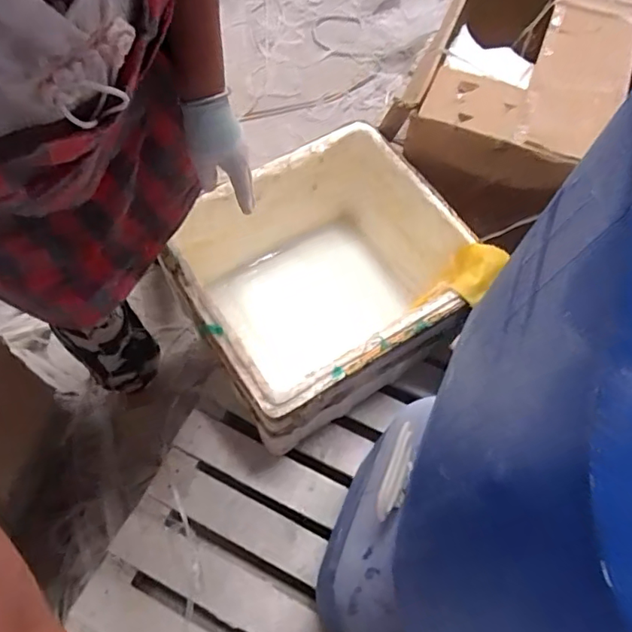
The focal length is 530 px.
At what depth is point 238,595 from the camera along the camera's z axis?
0.853 metres

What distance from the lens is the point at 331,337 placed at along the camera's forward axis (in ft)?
3.384

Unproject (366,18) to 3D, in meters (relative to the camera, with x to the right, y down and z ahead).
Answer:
(0.138, -0.806, 1.446)

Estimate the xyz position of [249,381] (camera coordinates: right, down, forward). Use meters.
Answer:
(-0.092, 0.090, 0.741)

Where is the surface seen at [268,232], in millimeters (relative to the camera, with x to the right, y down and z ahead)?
(-90, -158, 1007)

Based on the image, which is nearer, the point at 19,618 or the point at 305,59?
the point at 19,618

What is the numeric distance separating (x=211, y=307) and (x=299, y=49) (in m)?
0.929

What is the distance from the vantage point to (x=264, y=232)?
39.59 inches

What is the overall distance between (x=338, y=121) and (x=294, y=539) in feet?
3.241

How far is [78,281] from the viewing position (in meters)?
0.590

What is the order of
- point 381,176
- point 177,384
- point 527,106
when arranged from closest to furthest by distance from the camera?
point 527,106
point 381,176
point 177,384

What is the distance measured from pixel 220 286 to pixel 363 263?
0.915 ft

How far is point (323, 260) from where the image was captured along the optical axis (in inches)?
40.85

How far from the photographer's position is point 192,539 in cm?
88.8

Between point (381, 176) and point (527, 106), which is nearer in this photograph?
point (527, 106)

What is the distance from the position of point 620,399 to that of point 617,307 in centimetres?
3.5

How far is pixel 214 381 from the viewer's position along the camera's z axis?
1.029 meters

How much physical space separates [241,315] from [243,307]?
0.016 m

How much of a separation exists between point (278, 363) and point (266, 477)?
0.692 feet

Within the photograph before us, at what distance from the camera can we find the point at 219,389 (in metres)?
1.016

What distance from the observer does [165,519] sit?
0.896m

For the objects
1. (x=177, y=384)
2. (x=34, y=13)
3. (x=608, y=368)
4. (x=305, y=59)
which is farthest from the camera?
(x=305, y=59)

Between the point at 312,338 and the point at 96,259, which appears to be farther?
the point at 312,338
